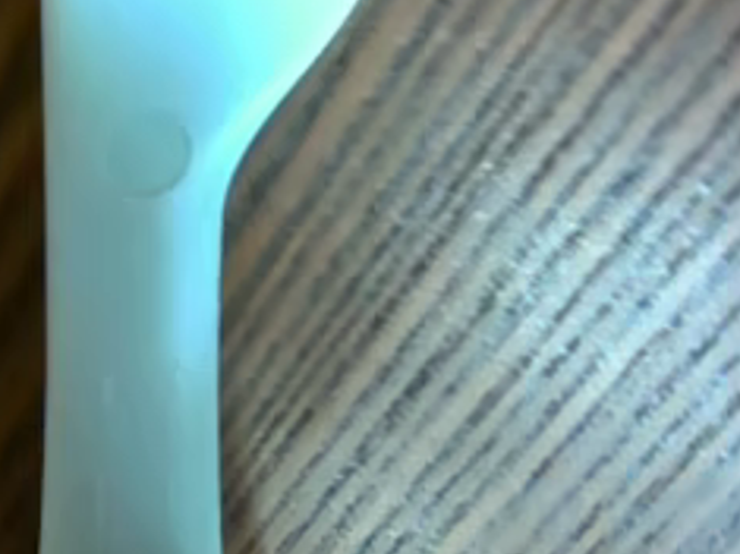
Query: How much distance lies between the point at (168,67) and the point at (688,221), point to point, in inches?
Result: 1.6 in
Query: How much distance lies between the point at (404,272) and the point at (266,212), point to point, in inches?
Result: 0.5 in
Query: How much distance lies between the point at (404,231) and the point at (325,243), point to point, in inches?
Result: 0.2 in
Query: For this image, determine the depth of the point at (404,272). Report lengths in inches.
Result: 3.2 in
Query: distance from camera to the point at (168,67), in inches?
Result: 2.8 in
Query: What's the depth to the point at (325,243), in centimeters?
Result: 7.9 cm
